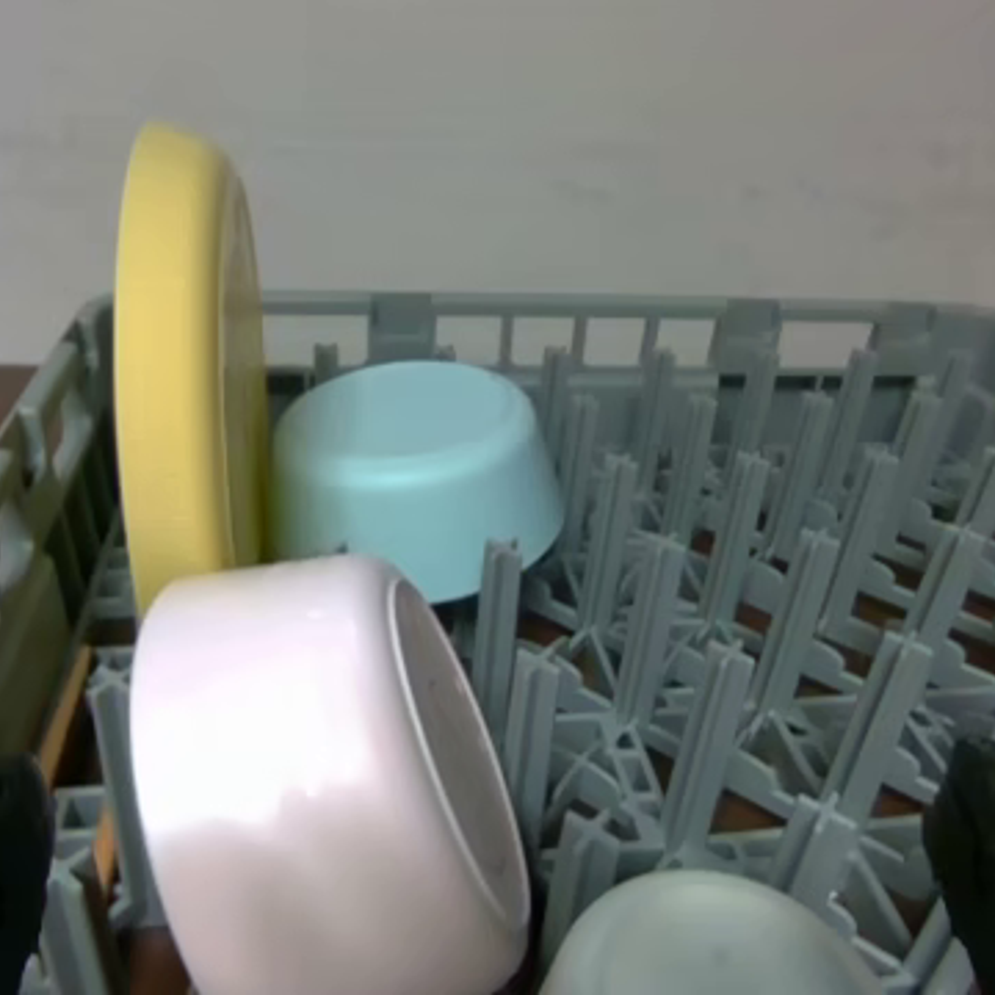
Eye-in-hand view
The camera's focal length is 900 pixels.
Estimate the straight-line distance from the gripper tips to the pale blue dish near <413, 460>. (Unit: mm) roughly 212 millimeters
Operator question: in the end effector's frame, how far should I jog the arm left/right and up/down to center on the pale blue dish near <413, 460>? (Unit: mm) You'd move 22 millimeters to the left and 44 millimeters down.
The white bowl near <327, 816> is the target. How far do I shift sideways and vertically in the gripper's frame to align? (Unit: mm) The alignment correction needed for the white bowl near <327, 816> in gripper coordinates is 26 millimeters to the left and 44 millimeters down.
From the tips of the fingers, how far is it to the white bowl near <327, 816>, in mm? 69 millimeters in a straight line.
